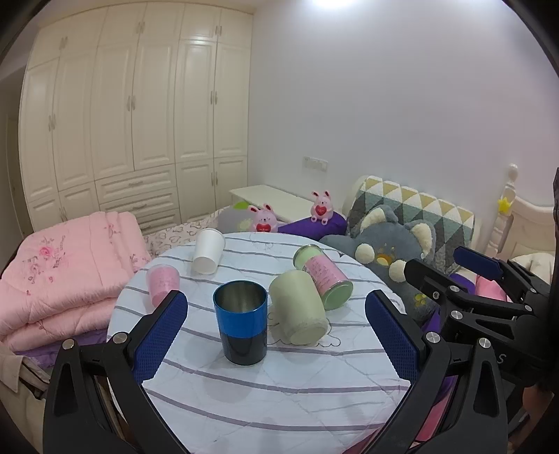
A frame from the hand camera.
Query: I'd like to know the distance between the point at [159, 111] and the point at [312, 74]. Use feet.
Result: 4.3 feet
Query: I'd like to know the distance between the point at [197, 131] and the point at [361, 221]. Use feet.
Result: 5.4 feet
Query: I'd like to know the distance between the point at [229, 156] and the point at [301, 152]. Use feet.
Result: 2.8 feet
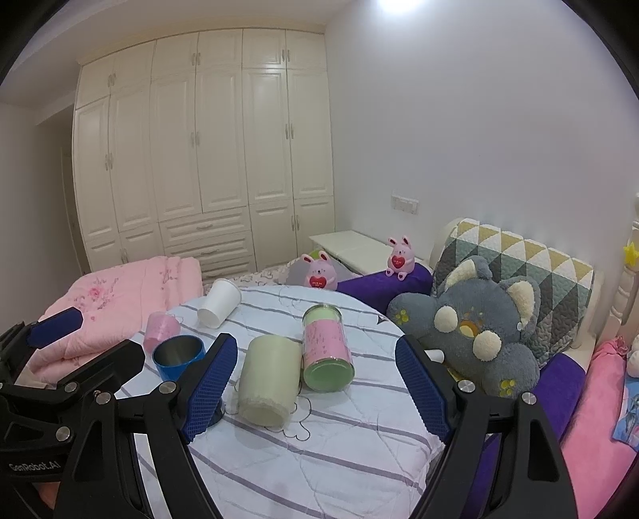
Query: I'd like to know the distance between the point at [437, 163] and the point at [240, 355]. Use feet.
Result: 4.1 feet
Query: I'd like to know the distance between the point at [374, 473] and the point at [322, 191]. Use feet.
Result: 7.2 feet
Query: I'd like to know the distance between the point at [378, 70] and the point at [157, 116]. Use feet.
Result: 5.6 feet
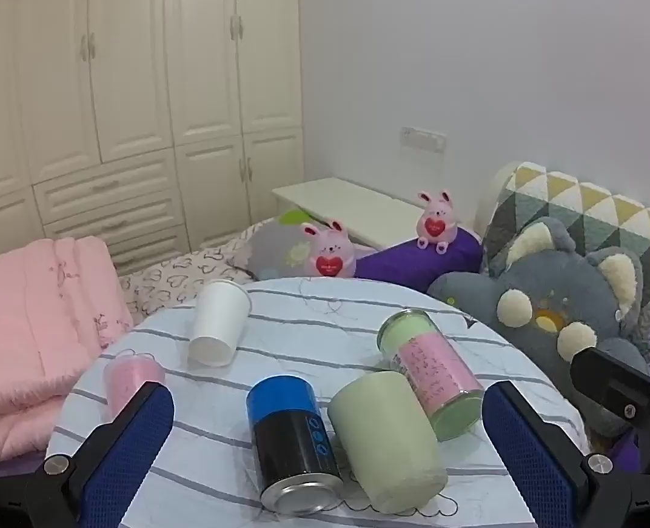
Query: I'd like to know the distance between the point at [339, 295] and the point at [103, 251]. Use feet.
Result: 3.8 feet
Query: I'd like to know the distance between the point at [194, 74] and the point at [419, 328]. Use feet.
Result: 6.1 feet
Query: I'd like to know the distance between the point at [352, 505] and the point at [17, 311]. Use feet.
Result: 3.4 feet
